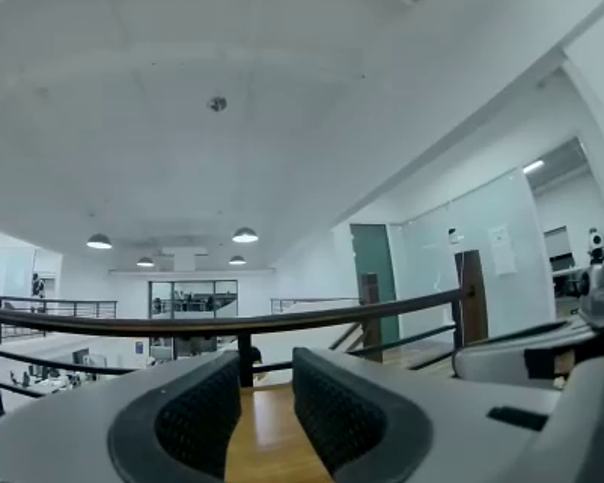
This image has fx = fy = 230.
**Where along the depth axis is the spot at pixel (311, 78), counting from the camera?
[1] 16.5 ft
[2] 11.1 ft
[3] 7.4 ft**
3

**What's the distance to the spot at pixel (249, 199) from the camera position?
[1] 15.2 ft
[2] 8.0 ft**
1

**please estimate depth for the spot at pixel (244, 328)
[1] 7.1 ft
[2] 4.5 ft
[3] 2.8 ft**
3

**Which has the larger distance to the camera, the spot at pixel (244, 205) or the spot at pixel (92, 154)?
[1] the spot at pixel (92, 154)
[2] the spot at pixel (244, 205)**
2

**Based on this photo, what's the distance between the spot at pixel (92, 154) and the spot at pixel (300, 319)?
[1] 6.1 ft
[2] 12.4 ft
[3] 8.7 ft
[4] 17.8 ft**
2

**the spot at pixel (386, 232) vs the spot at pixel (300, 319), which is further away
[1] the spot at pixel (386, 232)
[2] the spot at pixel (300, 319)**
1

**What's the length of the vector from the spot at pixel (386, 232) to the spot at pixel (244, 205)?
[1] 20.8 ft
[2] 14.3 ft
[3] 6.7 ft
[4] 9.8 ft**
4

